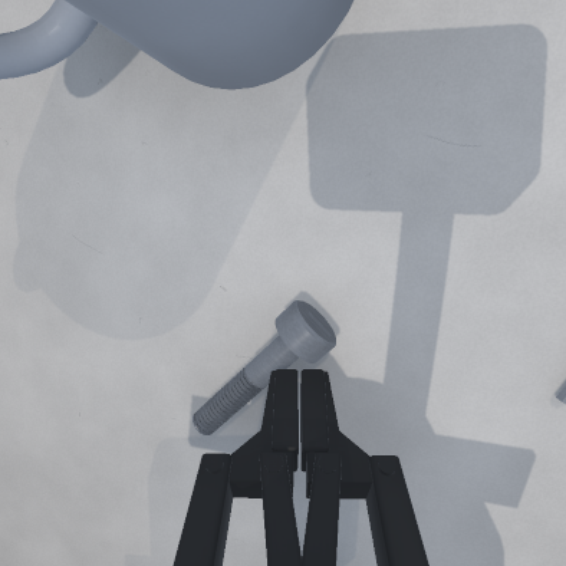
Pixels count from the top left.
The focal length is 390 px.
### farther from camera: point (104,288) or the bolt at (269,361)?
point (104,288)

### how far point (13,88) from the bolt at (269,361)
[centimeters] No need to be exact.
14

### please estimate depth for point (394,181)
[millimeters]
119

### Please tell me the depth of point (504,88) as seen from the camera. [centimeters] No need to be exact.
11

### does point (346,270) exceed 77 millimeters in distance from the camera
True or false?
true

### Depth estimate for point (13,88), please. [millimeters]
148

